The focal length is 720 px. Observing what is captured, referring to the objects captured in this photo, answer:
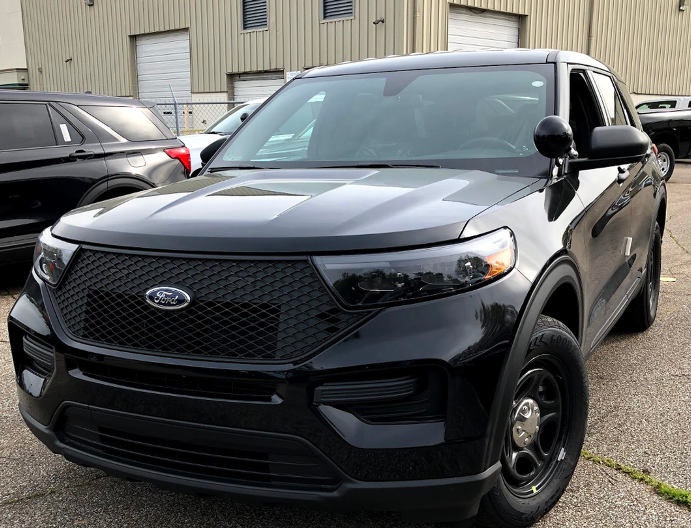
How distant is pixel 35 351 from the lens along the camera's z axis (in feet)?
7.97

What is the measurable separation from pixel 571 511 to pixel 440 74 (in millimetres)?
2047

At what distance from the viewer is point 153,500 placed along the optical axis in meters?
2.73

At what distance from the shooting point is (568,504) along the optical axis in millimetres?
2678

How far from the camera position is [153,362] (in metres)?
2.10

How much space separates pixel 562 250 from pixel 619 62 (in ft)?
80.8

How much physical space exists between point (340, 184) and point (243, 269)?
2.43ft

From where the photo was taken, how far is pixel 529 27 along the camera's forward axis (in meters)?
20.5

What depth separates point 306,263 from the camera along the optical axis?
6.68 feet

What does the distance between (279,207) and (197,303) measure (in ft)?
1.47

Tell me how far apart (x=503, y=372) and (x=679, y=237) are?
779 cm

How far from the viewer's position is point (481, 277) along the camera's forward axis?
2.09 meters

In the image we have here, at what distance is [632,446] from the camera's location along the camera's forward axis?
3150 millimetres

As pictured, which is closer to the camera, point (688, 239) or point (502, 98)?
point (502, 98)

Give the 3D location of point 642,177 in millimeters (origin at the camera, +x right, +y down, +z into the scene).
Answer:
(1676, -490, 4086)

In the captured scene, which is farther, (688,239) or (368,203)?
(688,239)

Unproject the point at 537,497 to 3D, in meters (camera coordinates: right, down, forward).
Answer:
(0.66, 0.80, 2.47)

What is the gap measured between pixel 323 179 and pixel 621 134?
1210 millimetres

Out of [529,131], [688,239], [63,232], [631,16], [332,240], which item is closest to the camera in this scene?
[332,240]

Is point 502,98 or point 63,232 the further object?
point 502,98

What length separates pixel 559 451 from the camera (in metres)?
2.57

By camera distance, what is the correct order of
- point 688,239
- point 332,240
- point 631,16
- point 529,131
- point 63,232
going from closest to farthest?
point 332,240 → point 63,232 → point 529,131 → point 688,239 → point 631,16

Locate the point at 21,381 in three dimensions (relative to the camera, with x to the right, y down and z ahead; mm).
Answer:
(-1124, 406, 2512)
